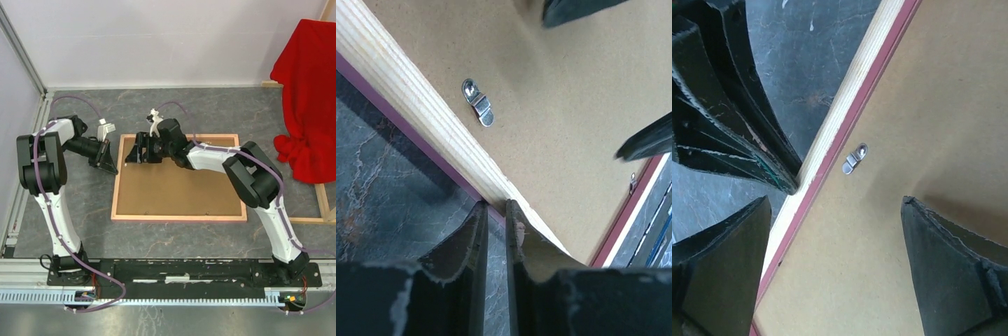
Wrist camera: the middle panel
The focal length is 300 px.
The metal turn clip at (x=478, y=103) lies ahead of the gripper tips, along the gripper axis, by 32 millimeters.
